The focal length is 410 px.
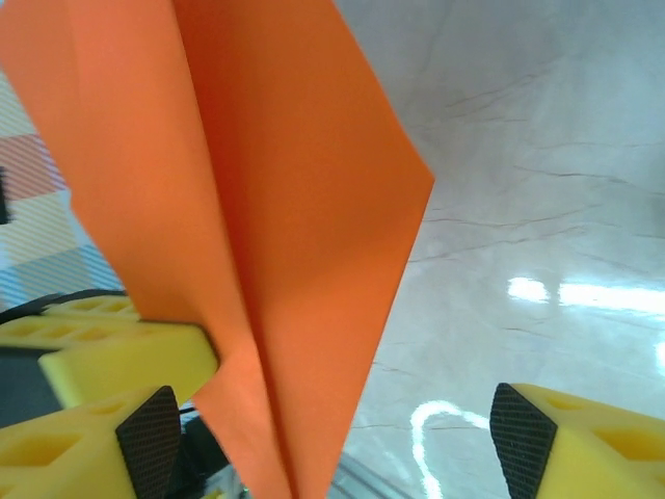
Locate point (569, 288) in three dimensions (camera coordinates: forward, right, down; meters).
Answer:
(0.131, 0.078, 0.012)

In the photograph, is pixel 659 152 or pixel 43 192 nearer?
pixel 659 152

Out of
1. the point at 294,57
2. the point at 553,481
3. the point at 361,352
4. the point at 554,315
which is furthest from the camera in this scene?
the point at 554,315

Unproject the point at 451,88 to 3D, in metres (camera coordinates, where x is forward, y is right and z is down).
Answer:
(0.139, 0.042, -0.056)

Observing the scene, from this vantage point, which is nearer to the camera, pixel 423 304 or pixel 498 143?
pixel 498 143

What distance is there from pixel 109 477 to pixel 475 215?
0.132 meters

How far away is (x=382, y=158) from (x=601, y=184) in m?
0.065

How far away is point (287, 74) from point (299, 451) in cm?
10.8

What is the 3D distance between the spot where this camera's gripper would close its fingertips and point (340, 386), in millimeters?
25

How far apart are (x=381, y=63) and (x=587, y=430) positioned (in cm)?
14.0

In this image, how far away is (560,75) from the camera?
0.369ft

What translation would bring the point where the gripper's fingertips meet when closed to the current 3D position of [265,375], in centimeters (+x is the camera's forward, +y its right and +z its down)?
(2.6, -2.0, 0.1)

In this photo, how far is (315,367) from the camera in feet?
0.382

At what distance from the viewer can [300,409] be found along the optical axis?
0.398ft

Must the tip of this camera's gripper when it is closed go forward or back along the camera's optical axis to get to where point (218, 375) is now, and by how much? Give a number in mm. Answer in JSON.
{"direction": "forward", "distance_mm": 31}

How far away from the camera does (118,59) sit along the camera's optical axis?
0.099 m

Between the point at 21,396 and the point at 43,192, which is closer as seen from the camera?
the point at 21,396

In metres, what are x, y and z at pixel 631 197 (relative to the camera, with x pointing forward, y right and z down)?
(0.109, 0.082, -0.015)

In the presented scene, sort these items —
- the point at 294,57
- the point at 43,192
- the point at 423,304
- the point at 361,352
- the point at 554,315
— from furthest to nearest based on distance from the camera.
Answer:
the point at 43,192, the point at 423,304, the point at 554,315, the point at 361,352, the point at 294,57

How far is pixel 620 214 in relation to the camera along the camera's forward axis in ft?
0.368

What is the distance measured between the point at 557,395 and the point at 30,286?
70.0 centimetres

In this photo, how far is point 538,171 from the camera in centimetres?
12.6

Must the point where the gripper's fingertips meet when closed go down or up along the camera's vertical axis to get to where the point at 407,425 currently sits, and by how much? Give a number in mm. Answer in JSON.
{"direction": "down", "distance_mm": 62}

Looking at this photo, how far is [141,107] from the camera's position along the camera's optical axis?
0.332 feet

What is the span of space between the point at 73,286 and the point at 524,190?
0.672 m

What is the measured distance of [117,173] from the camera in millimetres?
112

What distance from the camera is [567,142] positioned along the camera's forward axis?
0.117 m
